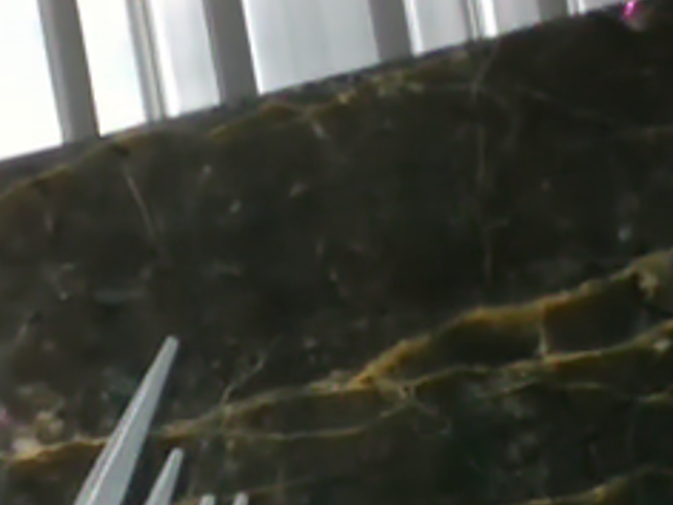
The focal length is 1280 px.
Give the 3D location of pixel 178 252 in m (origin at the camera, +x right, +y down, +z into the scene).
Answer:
(-0.038, 0.000, 0.308)

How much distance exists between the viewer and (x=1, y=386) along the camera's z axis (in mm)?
306

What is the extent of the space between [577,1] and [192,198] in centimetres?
10.3

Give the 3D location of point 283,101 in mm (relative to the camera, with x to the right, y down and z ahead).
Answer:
(-13, -36, 311)

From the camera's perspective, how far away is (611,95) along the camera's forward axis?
0.309 metres

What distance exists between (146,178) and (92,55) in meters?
0.033

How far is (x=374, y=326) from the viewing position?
12.01 inches

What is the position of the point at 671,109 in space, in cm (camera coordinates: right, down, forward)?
(7.9, -3.3, 30.8)

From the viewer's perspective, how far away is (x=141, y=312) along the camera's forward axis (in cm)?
30.7

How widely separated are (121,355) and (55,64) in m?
0.072

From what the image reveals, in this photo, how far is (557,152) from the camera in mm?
308

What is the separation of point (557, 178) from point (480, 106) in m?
0.025

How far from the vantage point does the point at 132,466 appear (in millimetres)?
303

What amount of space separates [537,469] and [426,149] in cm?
8.0

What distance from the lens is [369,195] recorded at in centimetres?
30.8

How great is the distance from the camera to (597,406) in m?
0.302

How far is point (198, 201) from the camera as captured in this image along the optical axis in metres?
0.309

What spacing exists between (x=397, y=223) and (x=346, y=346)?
0.032 m
